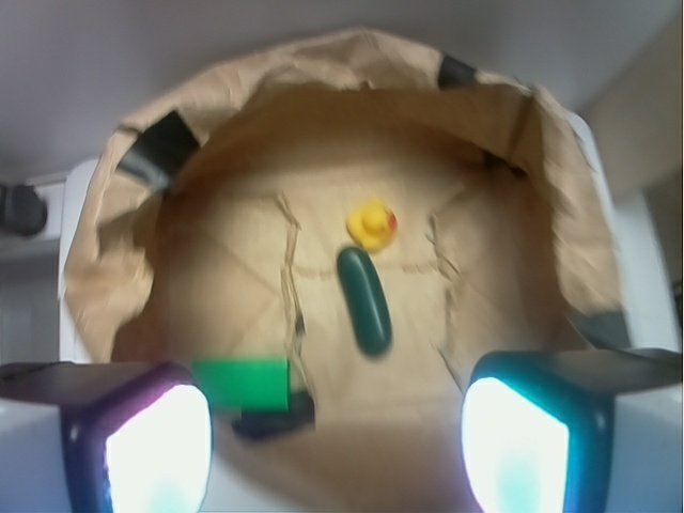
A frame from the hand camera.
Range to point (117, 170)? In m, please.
0.157

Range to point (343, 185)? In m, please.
0.257

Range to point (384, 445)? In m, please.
0.221

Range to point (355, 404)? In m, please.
0.227

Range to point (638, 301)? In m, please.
0.241

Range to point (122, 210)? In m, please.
0.156

